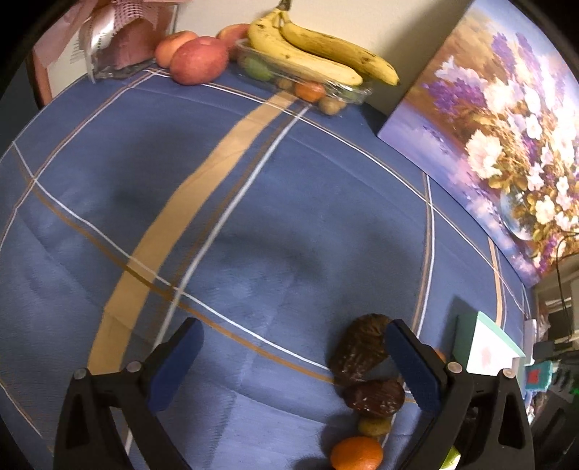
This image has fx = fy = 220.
(1) I need the actual distance from the surface at [466, 190] to the surface at [242, 169], not the on-screen one.
Solution: around 13.2 inches
(2) What's nearer the camera in this picture, the surface at [163, 348] or the surface at [289, 350]?
Solution: the surface at [163, 348]
(3) How far off is the surface at [140, 299] from the surface at [193, 260]?
Solution: around 1.8 inches
(4) Does the surface at [466, 190] appear closer to the camera than the surface at [193, 260] in this picture? (Y/N)
Solution: N
